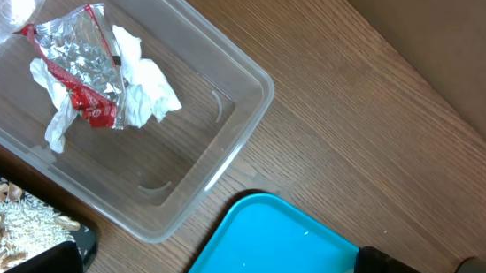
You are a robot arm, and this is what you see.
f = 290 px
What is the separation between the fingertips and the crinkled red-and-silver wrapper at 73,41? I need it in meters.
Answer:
0.265 m, roughly.
